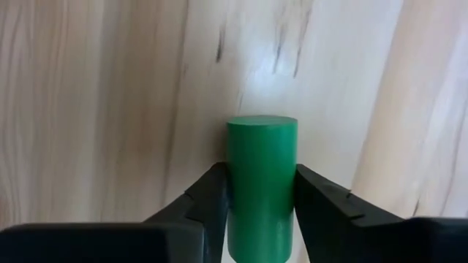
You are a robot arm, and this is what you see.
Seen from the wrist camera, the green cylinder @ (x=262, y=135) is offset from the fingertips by 0.1 inches to the left.
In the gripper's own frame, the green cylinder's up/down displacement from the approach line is 1.0 inches up.
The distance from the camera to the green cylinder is 3.4 inches.
